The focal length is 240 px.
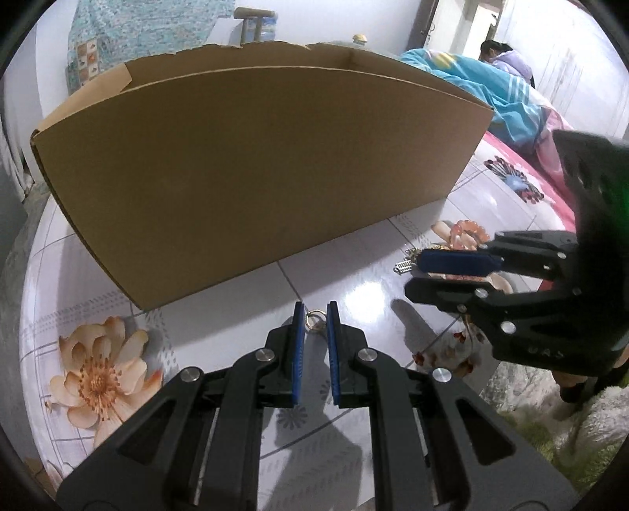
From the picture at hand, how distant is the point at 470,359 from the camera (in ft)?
0.411

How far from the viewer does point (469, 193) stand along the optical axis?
244 mm

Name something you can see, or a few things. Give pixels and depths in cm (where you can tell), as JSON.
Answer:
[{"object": "tall cardboard box", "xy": [256, 165], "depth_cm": 8.6}, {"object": "pink bead bracelet", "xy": [464, 232]}, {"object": "small metal ring", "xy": [313, 317]}, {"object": "worktop", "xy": [354, 291], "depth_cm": 14.7}]

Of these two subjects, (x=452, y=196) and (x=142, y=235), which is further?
(x=452, y=196)

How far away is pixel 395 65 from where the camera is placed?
214 millimetres

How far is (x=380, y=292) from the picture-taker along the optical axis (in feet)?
0.490

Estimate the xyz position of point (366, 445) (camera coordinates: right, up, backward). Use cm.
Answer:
(2.5, -9.8, -9.0)

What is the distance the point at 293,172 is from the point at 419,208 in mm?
156

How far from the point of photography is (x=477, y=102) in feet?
0.526

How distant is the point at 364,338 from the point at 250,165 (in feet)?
0.270

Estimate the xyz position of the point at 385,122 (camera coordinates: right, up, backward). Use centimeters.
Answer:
(3.3, 6.1, -10.0)

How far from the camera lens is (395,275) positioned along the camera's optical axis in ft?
0.523

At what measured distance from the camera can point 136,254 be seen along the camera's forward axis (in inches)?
3.27

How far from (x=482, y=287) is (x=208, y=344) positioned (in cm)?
14.9

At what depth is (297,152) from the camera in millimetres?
91

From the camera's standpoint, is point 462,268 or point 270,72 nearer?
point 270,72

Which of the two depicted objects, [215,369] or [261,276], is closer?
[215,369]

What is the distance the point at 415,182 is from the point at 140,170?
0.566ft
